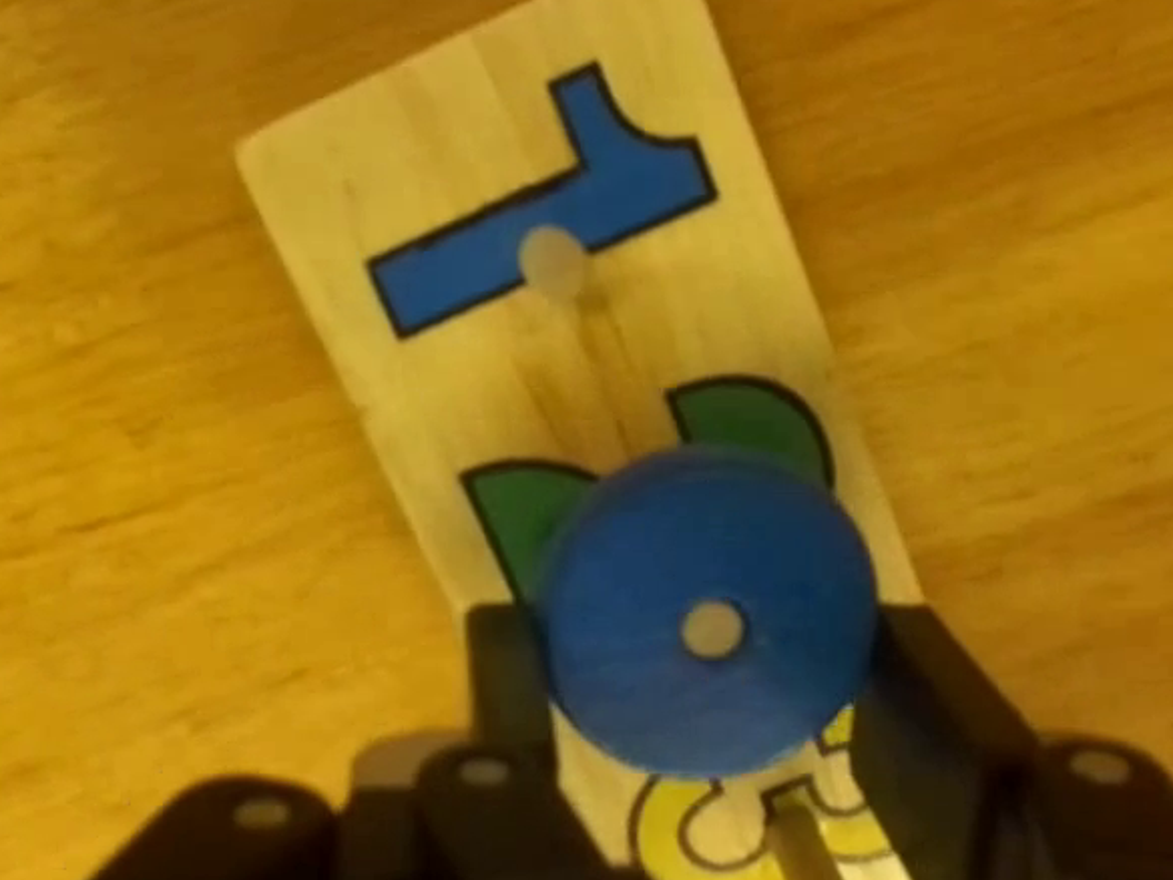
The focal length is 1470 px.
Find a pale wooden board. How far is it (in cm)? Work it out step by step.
Location: (537, 378)
Edges: (368, 427), (802, 265)
Apparent size = √((802 - 368)² + (427 - 265)²) = 463 px
True size ≈ 5.5 cm
Distance = focal length × true size / apparent size = 1470 × 5.5 / 463 = 17.5 cm
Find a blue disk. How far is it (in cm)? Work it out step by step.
Location: (697, 529)
Edges: (677, 449), (741, 772)
Apparent size = √((741 - 677)² + (772 - 449)²) = 329 px
True size ≈ 3.7 cm
Distance = focal length × true size / apparent size = 1470 × 3.7 / 329 = 16.5 cm
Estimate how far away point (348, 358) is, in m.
0.18
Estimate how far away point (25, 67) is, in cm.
16.8
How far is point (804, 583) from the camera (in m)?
0.16
